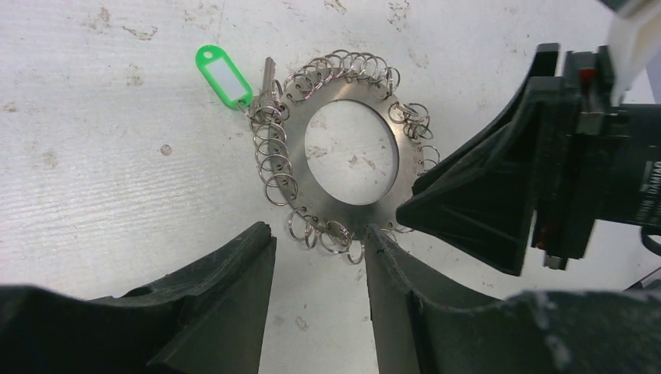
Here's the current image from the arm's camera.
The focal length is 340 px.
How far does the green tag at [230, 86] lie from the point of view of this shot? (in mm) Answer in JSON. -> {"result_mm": 232}
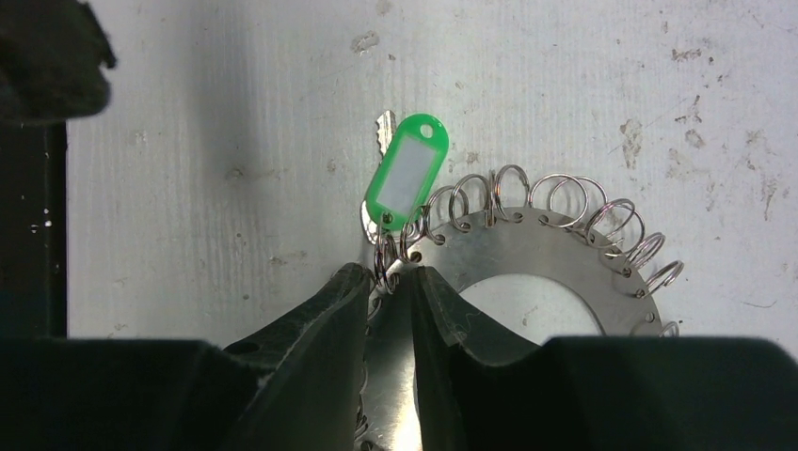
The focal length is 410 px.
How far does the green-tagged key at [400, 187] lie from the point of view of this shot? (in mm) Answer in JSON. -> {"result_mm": 163}
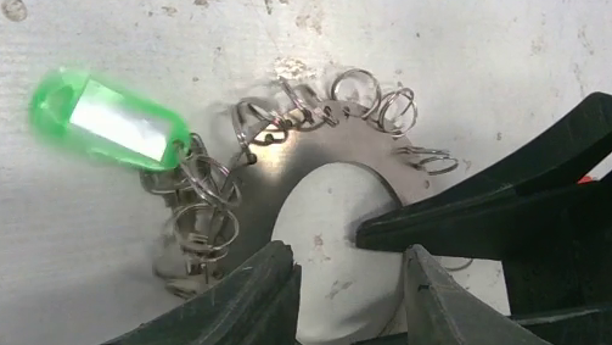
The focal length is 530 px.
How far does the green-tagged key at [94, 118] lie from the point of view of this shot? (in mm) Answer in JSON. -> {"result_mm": 170}
